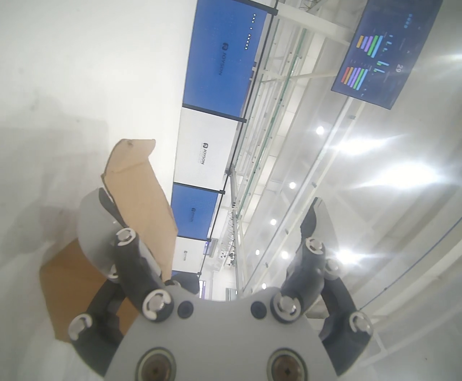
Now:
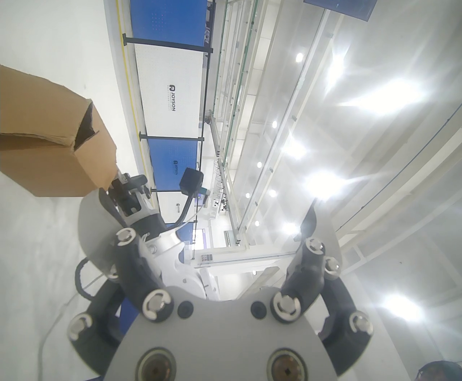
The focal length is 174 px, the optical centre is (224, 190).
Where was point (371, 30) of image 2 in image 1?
[392, 114]
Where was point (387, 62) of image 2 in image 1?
[409, 144]
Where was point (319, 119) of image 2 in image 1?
[338, 188]
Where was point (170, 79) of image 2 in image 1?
[205, 138]
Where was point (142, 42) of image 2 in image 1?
[188, 107]
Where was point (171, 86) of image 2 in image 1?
[204, 144]
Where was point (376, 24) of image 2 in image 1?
[398, 109]
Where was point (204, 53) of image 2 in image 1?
[240, 122]
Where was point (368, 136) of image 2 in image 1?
[390, 211]
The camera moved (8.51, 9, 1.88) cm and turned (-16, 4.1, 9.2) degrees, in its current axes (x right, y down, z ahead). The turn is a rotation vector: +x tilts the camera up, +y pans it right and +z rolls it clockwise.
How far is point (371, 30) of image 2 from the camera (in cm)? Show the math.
In image 1: (392, 114)
Lens distortion: too large to triangulate
Depth by eye: about 294.7 cm
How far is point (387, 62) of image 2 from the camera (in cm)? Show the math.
In image 1: (409, 144)
Lens distortion: too large to triangulate
Depth by eye: about 291.0 cm
